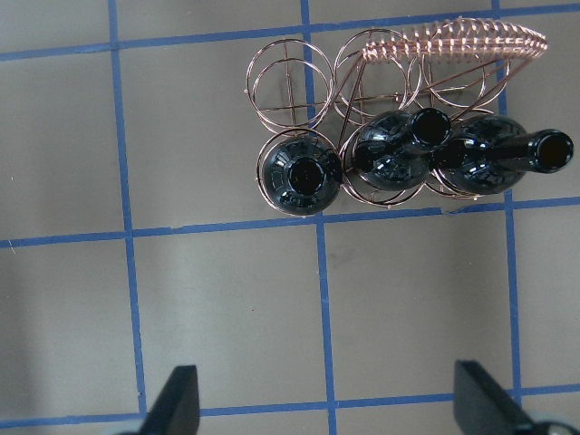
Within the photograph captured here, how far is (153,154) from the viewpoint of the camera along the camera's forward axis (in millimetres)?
529

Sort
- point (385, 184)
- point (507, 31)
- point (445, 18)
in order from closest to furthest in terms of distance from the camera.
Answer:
point (507, 31), point (385, 184), point (445, 18)

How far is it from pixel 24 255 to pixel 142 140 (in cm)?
21.5

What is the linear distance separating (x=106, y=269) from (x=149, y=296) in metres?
0.07

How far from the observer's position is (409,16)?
0.52 metres

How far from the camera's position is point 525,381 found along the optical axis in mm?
531

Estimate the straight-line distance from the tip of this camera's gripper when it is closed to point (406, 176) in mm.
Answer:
228

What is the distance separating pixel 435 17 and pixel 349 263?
32.2 cm

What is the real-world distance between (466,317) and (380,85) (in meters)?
0.31

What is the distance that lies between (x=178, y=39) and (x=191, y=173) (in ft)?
0.55

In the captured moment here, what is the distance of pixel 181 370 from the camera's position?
14.0cm

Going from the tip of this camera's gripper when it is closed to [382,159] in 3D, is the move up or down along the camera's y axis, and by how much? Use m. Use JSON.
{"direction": "up", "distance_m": 0.107}

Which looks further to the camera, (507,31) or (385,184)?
(385,184)

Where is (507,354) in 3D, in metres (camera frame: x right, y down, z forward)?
(0.269, 0.178, 0.530)

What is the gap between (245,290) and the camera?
534 mm

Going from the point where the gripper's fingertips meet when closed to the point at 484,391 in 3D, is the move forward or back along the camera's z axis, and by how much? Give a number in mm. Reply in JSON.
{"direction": "back", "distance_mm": 37}

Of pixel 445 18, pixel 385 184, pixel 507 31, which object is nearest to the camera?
pixel 507 31

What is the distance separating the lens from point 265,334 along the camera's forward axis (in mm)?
536

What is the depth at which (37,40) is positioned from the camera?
20.73 inches

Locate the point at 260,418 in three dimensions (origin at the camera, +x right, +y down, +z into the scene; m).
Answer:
(-0.045, 0.263, 0.540)

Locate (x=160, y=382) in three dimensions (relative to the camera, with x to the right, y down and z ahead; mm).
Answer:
(-174, 218, 541)

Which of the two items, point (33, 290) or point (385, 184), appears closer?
point (385, 184)

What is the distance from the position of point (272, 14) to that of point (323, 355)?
0.43 metres

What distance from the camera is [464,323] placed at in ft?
1.74

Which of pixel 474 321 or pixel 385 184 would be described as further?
pixel 474 321

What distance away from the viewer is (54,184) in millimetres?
534

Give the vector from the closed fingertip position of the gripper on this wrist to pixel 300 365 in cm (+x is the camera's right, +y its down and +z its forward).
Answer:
(-0.4, 13.3, 37.7)
